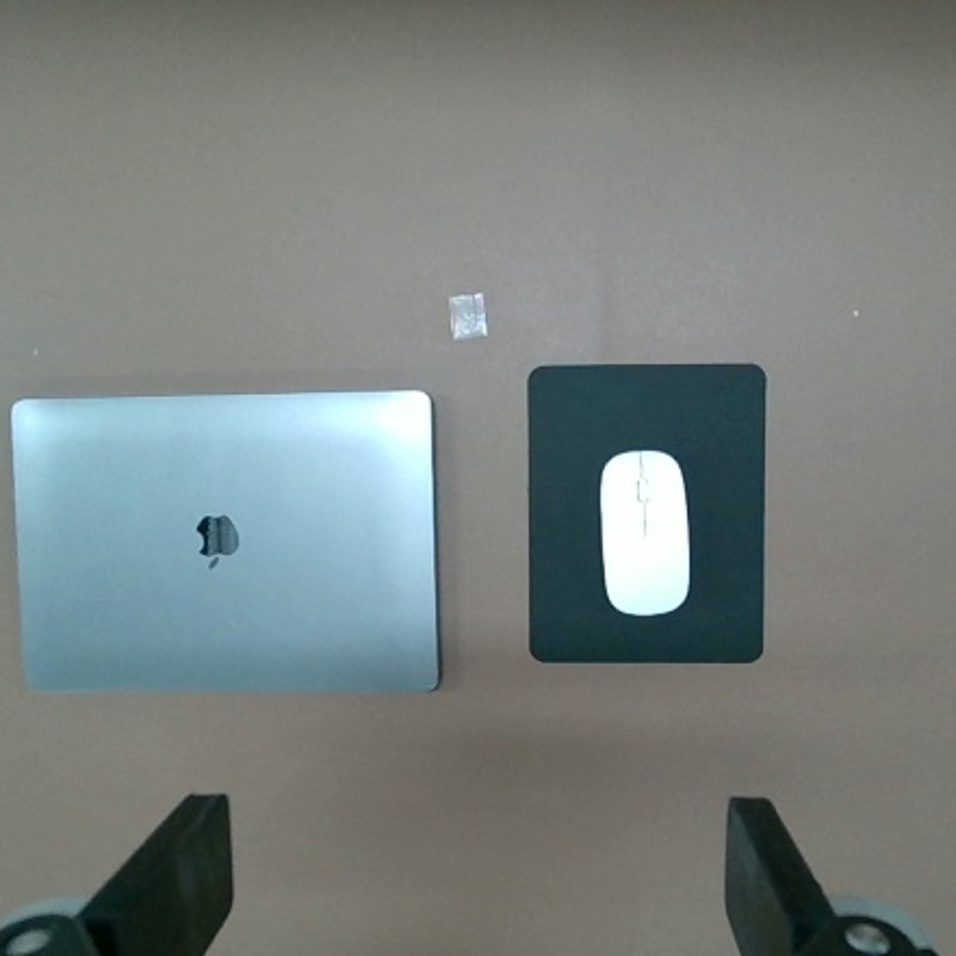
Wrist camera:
<question>how wide the white mouse seen at (644, 523) is?</question>
<answer>My estimate is 2.3 inches.</answer>
<question>how wide the silver laptop seen at (215, 543) is?</question>
<answer>My estimate is 8.2 inches.</answer>
<question>If I drew a straight line from the silver laptop seen at (215, 543) to the white mouse seen at (644, 523), how long would it be?</question>
<answer>Around 11.9 inches, point to point.</answer>
<question>Estimate how far from the lens the white mouse seen at (644, 523) is.</question>
<answer>Close to 22.7 inches.</answer>
<question>Tell me how long the white mouse seen at (644, 523) is, end to end.</question>
<answer>Roughly 4.4 inches.</answer>
<question>What's the depth of the silver laptop seen at (215, 543) in this frame?</question>
<answer>It's 23.3 inches away.</answer>
<question>how long is the silver laptop seen at (215, 543)</question>
<answer>Approximately 11.9 inches.</answer>
